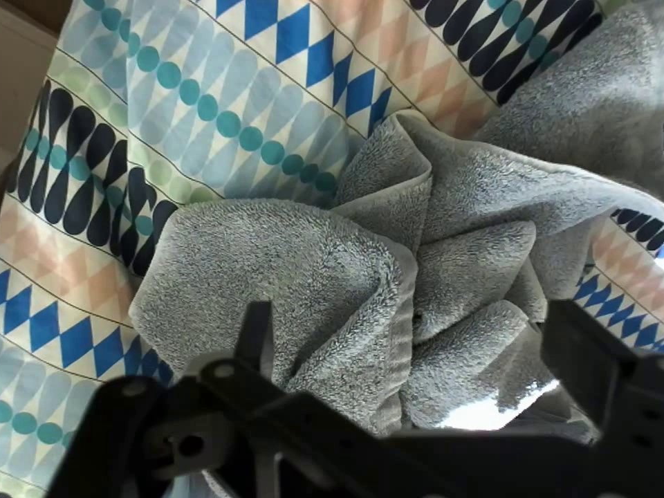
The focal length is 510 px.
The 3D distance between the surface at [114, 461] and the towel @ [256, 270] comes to 28.6 cm.
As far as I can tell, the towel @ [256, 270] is 37.0 cm from the camera.
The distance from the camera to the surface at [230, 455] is 11.6 cm.
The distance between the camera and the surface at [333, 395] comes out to 36.0 cm.
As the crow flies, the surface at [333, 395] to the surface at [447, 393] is 9.9 cm.
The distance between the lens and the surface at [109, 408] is 9.9 cm.
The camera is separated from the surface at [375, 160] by 37.0 cm.
